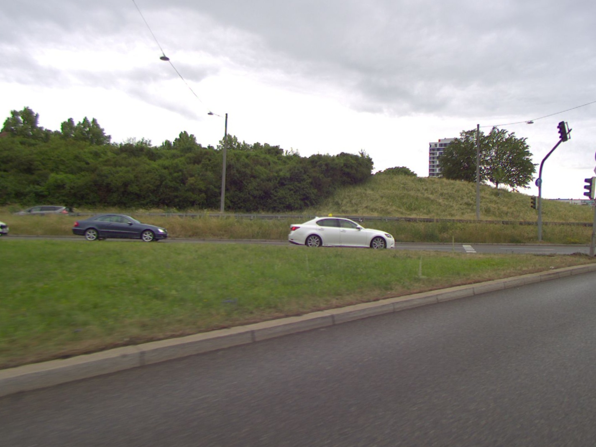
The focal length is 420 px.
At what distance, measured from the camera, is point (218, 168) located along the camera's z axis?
4837cm

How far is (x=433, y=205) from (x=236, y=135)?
4125cm

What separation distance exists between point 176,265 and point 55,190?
40155 mm

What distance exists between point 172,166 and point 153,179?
9.16ft

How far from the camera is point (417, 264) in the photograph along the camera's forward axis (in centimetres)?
1110

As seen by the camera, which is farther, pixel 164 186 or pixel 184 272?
pixel 164 186

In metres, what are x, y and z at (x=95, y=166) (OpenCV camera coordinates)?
(-22.74, -6.13, 46.81)

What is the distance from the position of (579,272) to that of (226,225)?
68.6ft

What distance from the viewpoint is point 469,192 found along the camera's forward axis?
54.2m

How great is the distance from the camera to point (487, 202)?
5049cm

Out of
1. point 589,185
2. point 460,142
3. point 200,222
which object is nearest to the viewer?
point 589,185

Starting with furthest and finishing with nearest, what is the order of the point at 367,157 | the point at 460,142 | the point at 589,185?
1. the point at 460,142
2. the point at 367,157
3. the point at 589,185

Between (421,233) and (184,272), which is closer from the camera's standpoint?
(184,272)

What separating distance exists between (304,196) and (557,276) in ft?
123

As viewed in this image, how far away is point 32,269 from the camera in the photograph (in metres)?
8.41

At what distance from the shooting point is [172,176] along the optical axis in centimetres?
4551

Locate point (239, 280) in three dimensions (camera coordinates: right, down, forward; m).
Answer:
(-1.10, 1.04, 7.90)

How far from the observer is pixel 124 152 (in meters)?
53.8

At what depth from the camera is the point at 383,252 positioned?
1439cm

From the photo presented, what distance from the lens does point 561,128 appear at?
22.0 meters

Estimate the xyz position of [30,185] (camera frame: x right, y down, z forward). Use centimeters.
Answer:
(-2704, -366, 4234)

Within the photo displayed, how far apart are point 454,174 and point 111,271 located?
69576 millimetres
